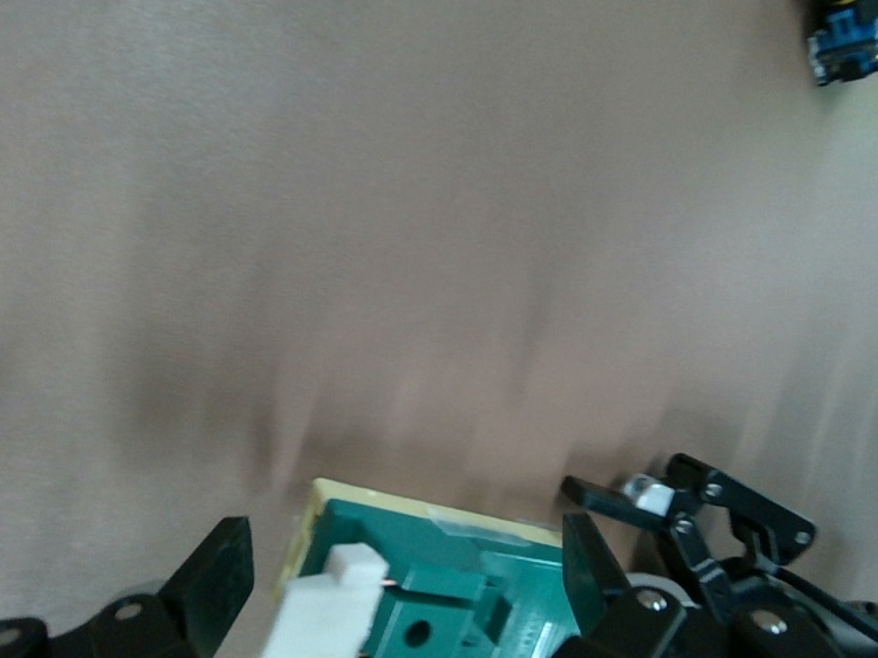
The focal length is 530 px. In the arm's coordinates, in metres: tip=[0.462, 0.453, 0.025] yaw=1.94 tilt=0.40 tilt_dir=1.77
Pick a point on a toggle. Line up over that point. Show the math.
Toggle: at (329, 603)
Where the gripper would land: (403, 518)
Error right in the picture: about -0.028 m
Error up in the picture: about -0.006 m
Picture right, in the arm's axes = (cos(yaw), sin(yaw)) = (cos(1.94), sin(1.94)) = (-0.361, 0.933)
Picture up, in the arm's axes = (-sin(yaw), cos(yaw)) = (-0.933, -0.361)
Move = error right * picture right + error up * picture up = -0.028 * (-0.361, 0.933) + (-0.006) * (-0.933, -0.361) = (0.016, -0.024) m
Target = tip + move = (0.462, 0.453) + (0.016, -0.024) = (0.478, 0.429) m
Length of the move = sqrt(0.016^2 + (-0.024)^2) = 0.029 m
Lined up before moving (within 0.02 m)? 0.029 >= 0.02, so no
